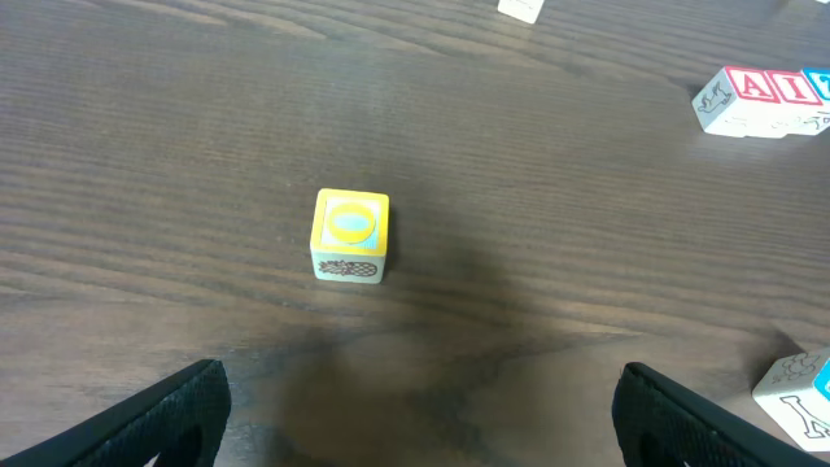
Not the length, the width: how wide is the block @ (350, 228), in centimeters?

approximately 3.0 cm

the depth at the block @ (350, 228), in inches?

approximately 6.7 in

